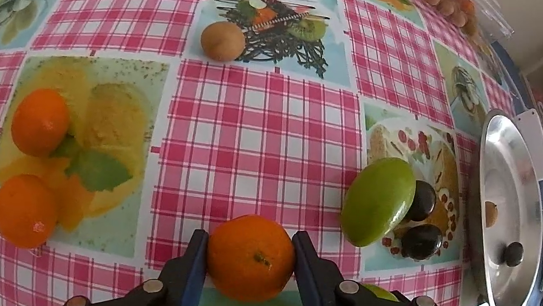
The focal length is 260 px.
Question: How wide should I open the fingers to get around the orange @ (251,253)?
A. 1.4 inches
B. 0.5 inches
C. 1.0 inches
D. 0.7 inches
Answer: A

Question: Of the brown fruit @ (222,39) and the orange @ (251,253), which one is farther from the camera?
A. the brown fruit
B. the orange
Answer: A

